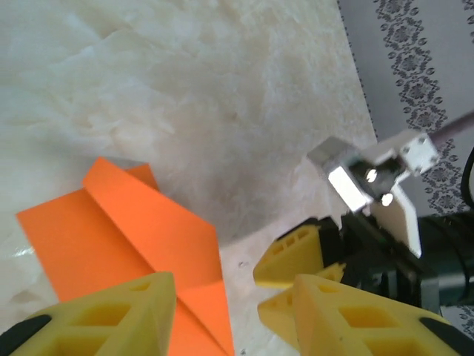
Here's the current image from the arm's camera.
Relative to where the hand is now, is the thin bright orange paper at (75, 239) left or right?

Left

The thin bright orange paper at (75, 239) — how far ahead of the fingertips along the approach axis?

Roughly 8.5 centimetres

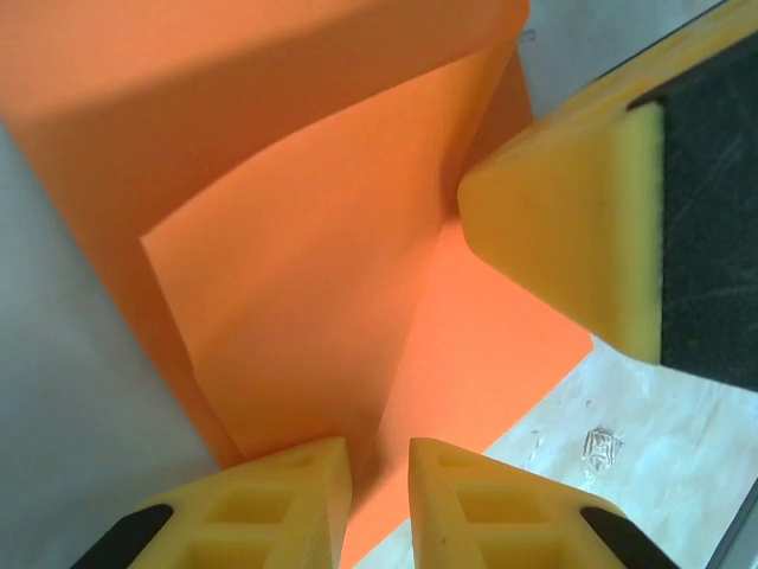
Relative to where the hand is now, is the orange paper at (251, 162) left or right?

Left

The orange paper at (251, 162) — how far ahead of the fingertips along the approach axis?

Roughly 1.0 centimetres

